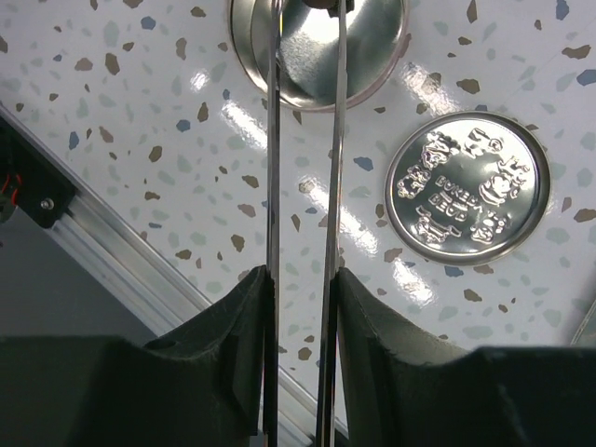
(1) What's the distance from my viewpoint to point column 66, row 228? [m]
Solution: 0.44 m
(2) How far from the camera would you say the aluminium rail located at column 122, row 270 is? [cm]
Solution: 44 cm
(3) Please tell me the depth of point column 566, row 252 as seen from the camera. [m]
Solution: 0.33 m
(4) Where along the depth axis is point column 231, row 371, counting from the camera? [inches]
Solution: 3 in
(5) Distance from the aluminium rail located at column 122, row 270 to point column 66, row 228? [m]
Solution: 0.09 m
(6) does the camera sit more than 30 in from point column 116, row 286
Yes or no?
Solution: no
